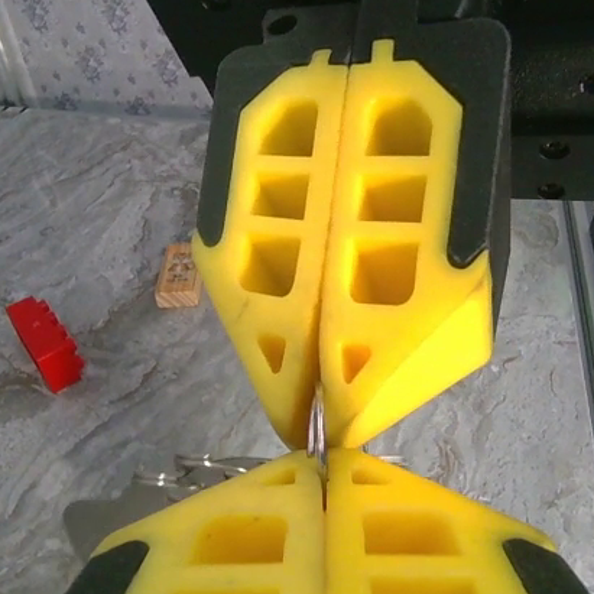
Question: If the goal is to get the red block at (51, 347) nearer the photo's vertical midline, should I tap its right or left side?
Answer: left

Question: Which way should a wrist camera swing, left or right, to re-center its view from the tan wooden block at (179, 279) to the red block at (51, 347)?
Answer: left

